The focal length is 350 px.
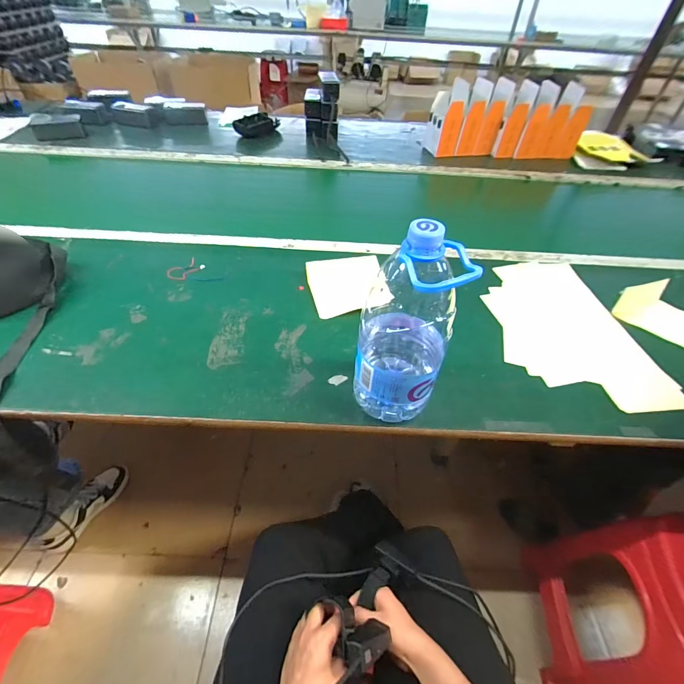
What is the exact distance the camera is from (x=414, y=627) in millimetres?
466

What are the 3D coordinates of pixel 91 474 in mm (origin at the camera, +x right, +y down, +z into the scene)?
(-775, 408, 1088)

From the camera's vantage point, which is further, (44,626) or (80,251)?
(44,626)

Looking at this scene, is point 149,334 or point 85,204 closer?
point 149,334

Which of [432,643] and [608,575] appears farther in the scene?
[608,575]

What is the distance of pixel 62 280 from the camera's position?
0.621 meters

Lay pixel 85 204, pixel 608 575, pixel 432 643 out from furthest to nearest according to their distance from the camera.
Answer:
pixel 85 204 > pixel 608 575 > pixel 432 643

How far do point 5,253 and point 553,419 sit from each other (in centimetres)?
86.8

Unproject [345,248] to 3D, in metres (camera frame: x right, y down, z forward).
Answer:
(0.007, -0.195, 0.734)

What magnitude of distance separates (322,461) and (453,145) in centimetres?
110.6

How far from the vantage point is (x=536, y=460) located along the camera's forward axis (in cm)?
106.7

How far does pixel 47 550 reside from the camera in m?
1.010

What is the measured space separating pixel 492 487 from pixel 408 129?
4.109ft

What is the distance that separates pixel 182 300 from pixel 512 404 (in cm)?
55.3

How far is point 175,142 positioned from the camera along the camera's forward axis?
1.270 metres

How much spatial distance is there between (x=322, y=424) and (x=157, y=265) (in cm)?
46.9

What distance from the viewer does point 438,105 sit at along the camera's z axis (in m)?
1.057

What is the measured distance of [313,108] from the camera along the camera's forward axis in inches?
45.26

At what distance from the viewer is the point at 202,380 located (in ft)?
1.638

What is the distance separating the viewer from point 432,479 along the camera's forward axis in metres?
1.233

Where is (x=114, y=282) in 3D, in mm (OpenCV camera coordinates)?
(-414, -108, 640)

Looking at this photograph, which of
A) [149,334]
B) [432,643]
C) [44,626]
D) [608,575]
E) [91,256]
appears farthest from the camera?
[608,575]

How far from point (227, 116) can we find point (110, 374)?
1193mm
